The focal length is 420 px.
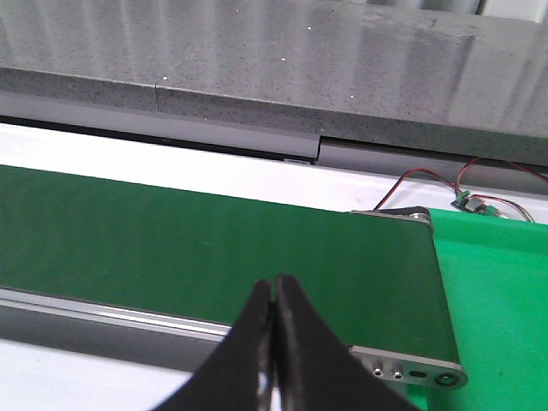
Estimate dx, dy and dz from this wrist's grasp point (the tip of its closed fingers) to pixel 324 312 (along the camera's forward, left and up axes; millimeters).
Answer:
(205, -38, -57)

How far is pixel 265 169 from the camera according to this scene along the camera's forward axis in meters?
0.595

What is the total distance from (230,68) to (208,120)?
0.320 ft

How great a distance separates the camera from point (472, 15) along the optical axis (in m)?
0.995

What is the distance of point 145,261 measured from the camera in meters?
0.352

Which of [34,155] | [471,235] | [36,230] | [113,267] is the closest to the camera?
[113,267]

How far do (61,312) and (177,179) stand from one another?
0.878ft

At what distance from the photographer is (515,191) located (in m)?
0.585

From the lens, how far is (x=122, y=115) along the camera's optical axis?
60.8 centimetres

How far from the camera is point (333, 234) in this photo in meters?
0.393

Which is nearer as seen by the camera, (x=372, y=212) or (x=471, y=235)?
(x=372, y=212)

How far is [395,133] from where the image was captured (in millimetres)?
544

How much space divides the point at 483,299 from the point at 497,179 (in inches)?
8.70

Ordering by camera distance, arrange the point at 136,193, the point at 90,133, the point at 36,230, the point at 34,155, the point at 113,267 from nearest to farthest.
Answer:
the point at 113,267
the point at 36,230
the point at 136,193
the point at 34,155
the point at 90,133

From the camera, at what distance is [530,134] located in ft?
1.710

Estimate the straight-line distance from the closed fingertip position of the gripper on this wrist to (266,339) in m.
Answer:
0.034

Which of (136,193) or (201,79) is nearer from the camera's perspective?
(136,193)

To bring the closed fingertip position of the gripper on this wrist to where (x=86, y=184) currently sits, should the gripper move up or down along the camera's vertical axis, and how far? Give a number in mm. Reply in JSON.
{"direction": "up", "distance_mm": 43}

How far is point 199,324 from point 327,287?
0.105 meters

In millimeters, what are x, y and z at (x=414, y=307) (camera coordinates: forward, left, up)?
(329, -111, -87)

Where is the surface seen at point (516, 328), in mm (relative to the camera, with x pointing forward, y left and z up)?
(399, -230, -124)

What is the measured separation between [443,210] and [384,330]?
0.230 m

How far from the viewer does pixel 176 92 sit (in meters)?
0.560

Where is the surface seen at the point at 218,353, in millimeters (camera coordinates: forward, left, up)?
(77, 10, -29)

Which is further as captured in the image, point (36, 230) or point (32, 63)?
point (32, 63)

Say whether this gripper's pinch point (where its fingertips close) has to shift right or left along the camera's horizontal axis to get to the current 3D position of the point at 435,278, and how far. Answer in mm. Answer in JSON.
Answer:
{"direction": "right", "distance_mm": 134}

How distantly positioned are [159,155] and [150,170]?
0.124 feet
